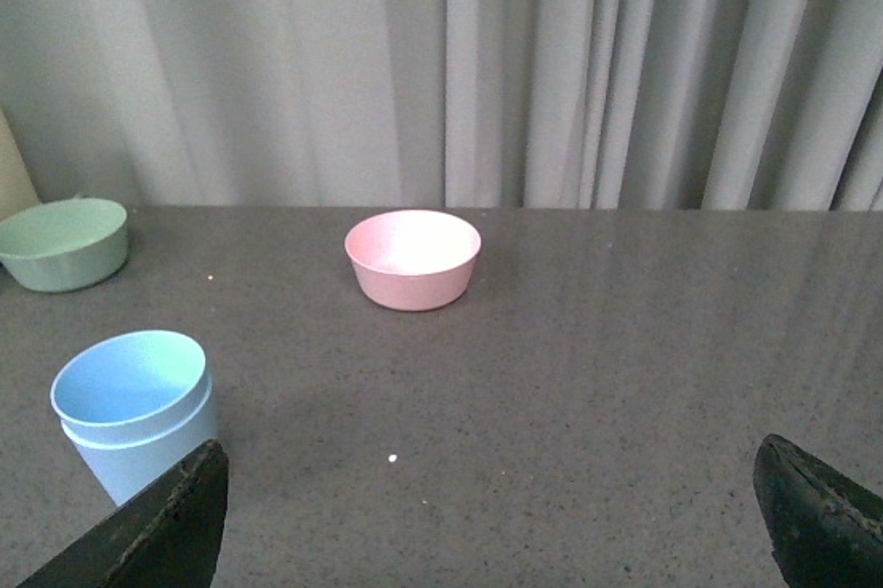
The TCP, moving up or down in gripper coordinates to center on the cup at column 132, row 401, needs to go 16 cm down.
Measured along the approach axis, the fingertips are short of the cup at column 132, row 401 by 22 cm.
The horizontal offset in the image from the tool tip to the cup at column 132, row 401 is 19 cm to the left.
